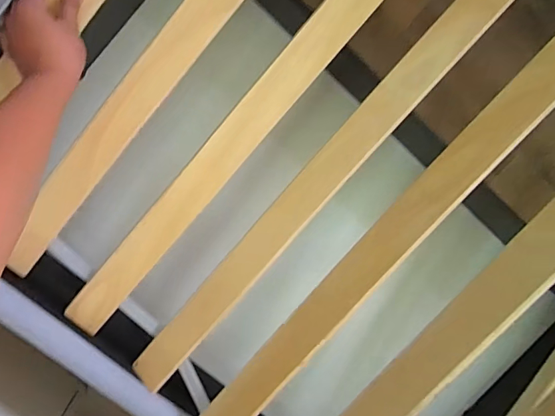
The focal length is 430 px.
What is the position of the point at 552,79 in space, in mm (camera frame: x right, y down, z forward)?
(261, -123, 427)

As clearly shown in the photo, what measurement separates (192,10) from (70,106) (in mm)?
348

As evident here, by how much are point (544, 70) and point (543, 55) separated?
0.068ft

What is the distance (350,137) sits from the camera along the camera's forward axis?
0.500 metres

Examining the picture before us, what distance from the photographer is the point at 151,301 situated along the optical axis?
30.20 inches

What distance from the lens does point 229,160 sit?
502 millimetres

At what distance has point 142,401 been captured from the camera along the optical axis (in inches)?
20.80

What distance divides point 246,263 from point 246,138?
0.491 ft

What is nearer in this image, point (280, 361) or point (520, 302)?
point (520, 302)

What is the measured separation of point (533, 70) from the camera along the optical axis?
0.439 meters

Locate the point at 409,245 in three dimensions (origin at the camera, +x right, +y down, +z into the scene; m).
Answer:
(0.133, 0.039, 0.445)

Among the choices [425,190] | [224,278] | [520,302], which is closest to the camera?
[520,302]

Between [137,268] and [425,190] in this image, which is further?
[137,268]

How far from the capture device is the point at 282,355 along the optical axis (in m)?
0.493

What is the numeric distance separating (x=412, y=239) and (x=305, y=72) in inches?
8.61

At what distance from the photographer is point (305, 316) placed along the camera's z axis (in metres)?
0.485

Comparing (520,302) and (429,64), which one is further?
(429,64)

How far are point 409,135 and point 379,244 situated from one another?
0.379m

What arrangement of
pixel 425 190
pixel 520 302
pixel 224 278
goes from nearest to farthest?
pixel 520 302 < pixel 425 190 < pixel 224 278

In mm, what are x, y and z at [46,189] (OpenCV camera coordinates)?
(-272, -22, 488)

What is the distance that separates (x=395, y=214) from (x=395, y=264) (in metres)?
0.054

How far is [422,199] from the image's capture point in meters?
0.457

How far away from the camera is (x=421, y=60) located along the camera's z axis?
48.7cm
